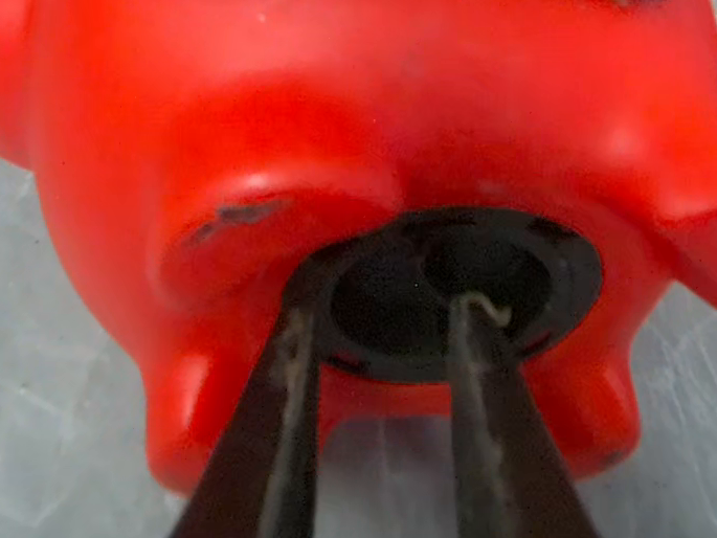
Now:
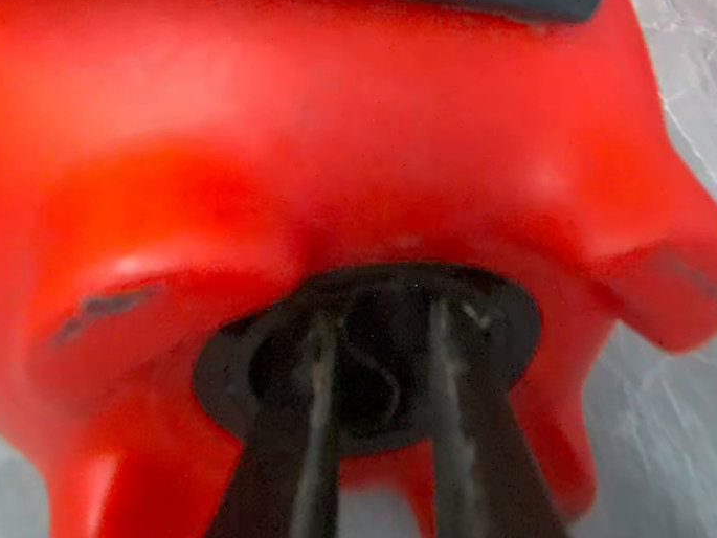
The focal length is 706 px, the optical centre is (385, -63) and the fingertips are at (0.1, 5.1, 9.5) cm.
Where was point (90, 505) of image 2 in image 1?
[184, 400]
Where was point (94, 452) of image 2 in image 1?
[191, 354]
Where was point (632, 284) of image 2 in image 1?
[699, 245]
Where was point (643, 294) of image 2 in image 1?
[707, 256]
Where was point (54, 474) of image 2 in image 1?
[153, 371]
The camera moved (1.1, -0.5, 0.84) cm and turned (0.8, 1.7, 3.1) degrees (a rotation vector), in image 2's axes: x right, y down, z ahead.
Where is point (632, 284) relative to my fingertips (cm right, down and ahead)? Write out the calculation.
Same point in image 1: (699, 245)
Lens distortion: small
Without the rotation = (699, 245) rotated by (-0.8, -1.7, -3.1) degrees = (692, 236)
Parallax in x = 692 - 632 = 60 px
Pixels from centre = 692 - 385 = 307 px
Depth = (focal length × move right - pixels from centre × move ahead) / parallax = (706 × 1.1 - 307 × 0.84) / 60 = (776.6 - 257.88) / 60 = 518.72 / 60 = 8.6 cm
Right of the camera ≈ 3.0 cm
Down from the camera ≈ 4.0 cm
Offset = (right, down, depth) - fingertips = (3.0, 4.0, 8.6) - (0.1, 5.1, 9.5) = (2.9, -1.1, -0.9) cm
Between the fingers? maybe
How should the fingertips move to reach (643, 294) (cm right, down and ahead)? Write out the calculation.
Same point in image 1: (707, 256)
Lens distortion: small
Without the rotation = (707, 256) rotated by (-0.8, -1.7, -3.1) degrees = (701, 246)
Parallax in x = 701 - 643 = 58 px
Pixels from centre = 701 - 385 = 316 px
Depth = (focal length × move right - pixels from centre × move ahead) / parallax = (706 × 1.1 - 316 × 0.84) / 58 = (776.6 - 265.44) / 58 = 511.16 / 58 = 8.8 cm
Right of the camera ≈ 3.2 cm
Down from the camera ≈ 4.2 cm
Offset = (right, down, depth) - fingertips = (3.2, 4.2, 8.8) - (0.1, 5.1, 9.5) = (3.1, -0.9, -0.7) cm
Between the fingers? maybe
